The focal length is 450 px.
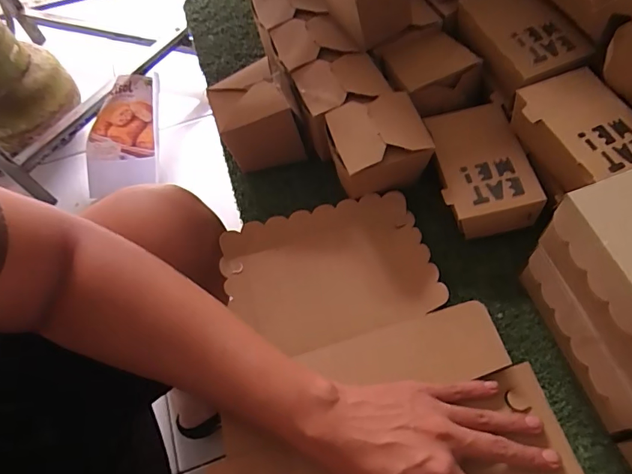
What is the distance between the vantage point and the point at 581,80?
0.45 m

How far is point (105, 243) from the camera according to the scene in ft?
1.22

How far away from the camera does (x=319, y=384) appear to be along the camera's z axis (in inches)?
14.82

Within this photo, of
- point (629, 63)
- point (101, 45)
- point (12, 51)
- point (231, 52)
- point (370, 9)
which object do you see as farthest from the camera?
point (101, 45)

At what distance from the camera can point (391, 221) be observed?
0.51 meters

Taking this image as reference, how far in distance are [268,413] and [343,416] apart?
60 millimetres

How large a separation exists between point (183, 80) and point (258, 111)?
3.088 feet

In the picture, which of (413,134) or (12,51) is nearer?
(413,134)

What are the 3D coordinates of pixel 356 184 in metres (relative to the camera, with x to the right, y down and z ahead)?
(0.044, -0.056, 0.484)

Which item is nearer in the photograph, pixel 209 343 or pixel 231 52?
pixel 209 343

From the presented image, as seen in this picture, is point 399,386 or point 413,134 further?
point 413,134

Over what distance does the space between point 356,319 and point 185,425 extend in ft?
1.58

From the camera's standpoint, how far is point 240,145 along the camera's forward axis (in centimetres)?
52.9

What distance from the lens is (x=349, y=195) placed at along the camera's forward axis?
19.86 inches

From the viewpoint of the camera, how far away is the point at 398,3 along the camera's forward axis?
1.613ft

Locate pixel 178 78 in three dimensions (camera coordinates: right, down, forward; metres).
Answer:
(-0.385, -0.447, 1.317)

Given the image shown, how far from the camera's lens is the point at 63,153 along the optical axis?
3.935 ft

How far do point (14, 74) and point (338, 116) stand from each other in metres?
0.95

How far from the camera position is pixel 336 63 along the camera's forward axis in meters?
0.53

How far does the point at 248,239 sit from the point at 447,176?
0.743 feet

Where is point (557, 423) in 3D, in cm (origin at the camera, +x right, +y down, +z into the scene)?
(22.2, 17.1, 39.9)

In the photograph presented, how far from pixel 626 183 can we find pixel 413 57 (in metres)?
0.30

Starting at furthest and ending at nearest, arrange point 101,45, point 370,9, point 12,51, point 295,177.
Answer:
1. point 101,45
2. point 12,51
3. point 295,177
4. point 370,9
